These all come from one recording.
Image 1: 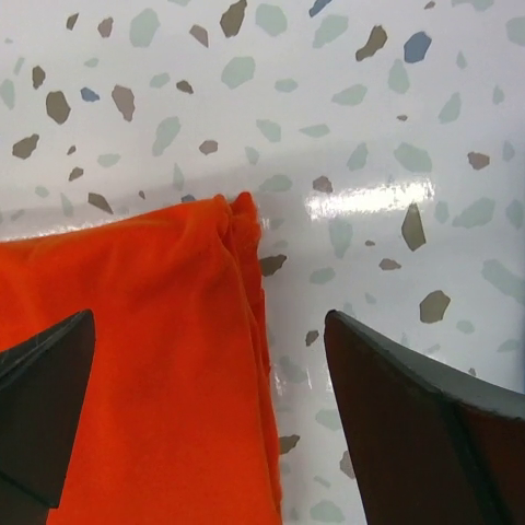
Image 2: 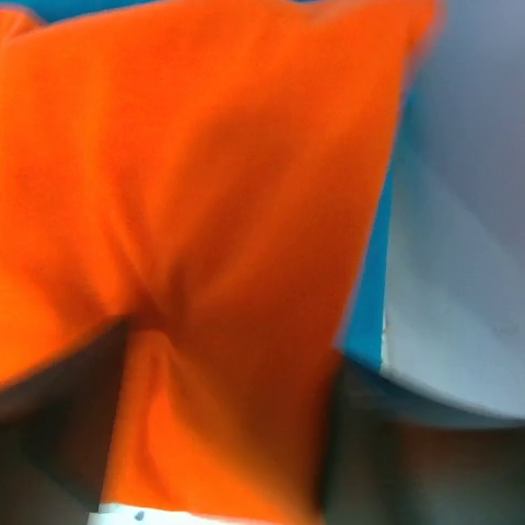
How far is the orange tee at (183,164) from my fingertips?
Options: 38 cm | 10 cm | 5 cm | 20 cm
5 cm
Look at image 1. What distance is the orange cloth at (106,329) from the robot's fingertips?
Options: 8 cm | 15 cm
8 cm
